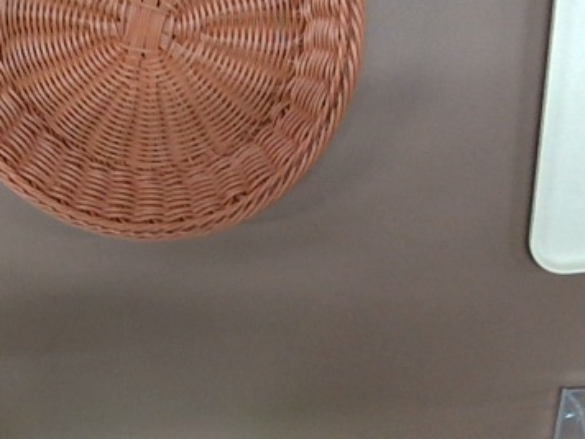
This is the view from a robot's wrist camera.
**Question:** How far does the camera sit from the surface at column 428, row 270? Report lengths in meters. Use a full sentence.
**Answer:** Seen from the camera, the surface at column 428, row 270 lies at a depth of 0.561 meters.

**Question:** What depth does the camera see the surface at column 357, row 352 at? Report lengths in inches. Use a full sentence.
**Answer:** Seen from the camera, the surface at column 357, row 352 lies at a depth of 23.1 inches.

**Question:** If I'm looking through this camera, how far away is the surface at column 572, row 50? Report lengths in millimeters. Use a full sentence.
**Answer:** From the lens, the surface at column 572, row 50 is about 498 millimeters away.

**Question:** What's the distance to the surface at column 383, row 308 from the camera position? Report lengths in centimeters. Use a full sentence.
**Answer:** From the viewpoint of this photo, the surface at column 383, row 308 is 57.2 centimeters away.

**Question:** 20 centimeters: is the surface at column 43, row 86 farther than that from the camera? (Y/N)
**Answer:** Y.

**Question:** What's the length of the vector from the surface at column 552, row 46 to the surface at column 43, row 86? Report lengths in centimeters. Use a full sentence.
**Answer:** Between the surface at column 552, row 46 and the surface at column 43, row 86, the distance is 37.6 centimeters.

